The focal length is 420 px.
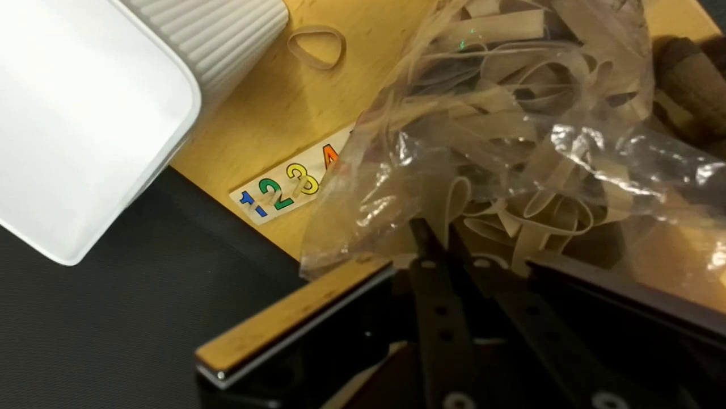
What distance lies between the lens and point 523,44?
0.199m

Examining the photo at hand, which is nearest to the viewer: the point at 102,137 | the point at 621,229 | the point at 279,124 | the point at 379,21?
the point at 621,229

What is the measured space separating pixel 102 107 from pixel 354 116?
0.942ft

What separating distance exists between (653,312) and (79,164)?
19.87 inches

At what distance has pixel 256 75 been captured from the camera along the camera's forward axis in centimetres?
39.2

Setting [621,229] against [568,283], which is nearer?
[568,283]

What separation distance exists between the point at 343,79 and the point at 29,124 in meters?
0.326

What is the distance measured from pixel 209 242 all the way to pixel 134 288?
0.095 m

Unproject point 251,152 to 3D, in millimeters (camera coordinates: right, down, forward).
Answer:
(-119, -56, 448)

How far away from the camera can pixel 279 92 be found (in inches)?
15.56

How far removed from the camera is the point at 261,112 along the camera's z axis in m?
0.415

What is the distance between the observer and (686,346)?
9.2 cm

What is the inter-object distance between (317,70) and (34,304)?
1.140 feet

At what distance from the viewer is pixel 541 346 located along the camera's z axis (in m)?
0.082

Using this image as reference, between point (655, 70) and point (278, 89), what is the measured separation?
0.302 metres

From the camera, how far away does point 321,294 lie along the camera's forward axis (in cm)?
11.0

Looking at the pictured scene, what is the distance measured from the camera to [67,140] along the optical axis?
1.448ft

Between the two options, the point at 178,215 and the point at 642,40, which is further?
the point at 178,215

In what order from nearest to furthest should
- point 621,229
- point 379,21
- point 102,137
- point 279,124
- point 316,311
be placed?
point 316,311 → point 621,229 → point 379,21 → point 279,124 → point 102,137

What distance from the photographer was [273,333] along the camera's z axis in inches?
3.69

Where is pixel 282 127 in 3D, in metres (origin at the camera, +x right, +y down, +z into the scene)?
(-0.081, -0.078, 0.419)

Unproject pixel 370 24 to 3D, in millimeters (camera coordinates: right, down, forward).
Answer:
(6, -144, 334)

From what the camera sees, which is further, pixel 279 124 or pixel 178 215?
pixel 178 215
